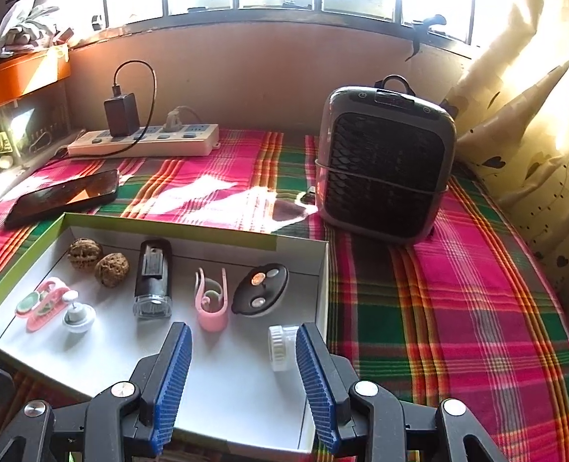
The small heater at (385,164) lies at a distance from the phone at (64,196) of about 13.8 in.
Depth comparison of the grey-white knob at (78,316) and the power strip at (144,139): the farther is the power strip.
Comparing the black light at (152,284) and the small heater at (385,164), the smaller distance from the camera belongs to the black light.
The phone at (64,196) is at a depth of 11.8 in.
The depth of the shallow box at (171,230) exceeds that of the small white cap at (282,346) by 2.7 in.
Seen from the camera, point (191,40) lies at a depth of 18.0 in.
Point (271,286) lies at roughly 7.9 in from the camera.
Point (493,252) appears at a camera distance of 11.4 in.
